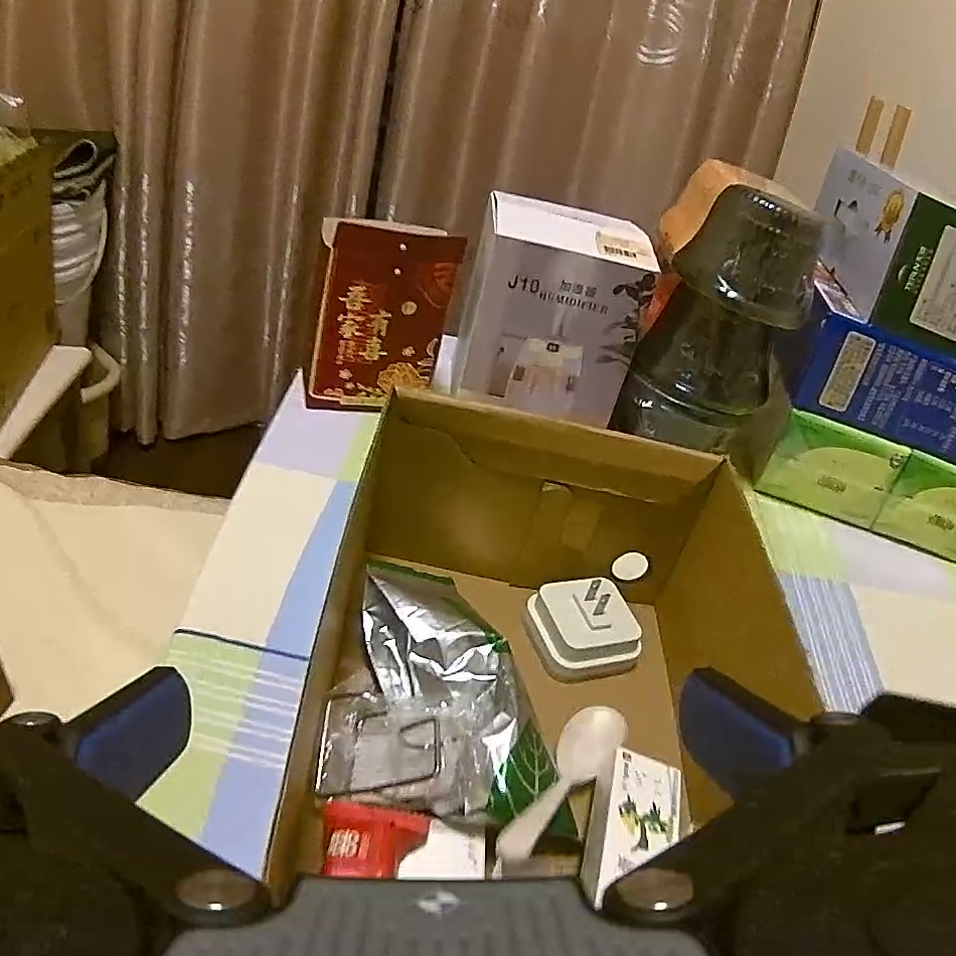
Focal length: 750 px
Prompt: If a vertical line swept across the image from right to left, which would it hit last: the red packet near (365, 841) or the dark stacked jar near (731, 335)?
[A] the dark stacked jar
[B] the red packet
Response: B

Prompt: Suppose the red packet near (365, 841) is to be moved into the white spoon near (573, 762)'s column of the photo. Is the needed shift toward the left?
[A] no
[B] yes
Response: A

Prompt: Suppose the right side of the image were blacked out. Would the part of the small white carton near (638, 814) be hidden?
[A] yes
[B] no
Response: A

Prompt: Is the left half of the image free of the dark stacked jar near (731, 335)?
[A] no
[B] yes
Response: B

